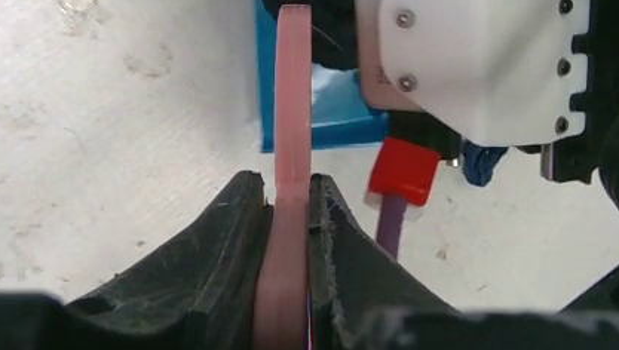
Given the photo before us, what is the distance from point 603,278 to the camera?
1.522 ft

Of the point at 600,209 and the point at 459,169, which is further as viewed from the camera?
the point at 600,209

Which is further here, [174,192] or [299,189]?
[174,192]

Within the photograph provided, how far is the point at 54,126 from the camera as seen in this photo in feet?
1.10

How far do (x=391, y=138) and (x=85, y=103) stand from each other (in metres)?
0.20

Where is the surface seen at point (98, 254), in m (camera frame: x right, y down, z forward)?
(-0.118, 0.044, 0.364)

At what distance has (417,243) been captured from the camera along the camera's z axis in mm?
415

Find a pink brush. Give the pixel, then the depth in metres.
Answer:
[290,89], 0.128 metres

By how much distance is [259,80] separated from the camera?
0.36m

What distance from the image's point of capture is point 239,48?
34.8 cm

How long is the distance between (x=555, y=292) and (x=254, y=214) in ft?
1.30

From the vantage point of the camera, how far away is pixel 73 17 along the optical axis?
0.32 m

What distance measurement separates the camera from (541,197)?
0.43 m

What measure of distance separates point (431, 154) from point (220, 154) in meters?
0.19

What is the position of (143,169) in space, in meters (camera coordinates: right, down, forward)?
(-0.092, -0.003, 0.356)

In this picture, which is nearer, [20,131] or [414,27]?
[414,27]

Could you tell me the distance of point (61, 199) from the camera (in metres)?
0.35

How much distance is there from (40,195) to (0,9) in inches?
3.90
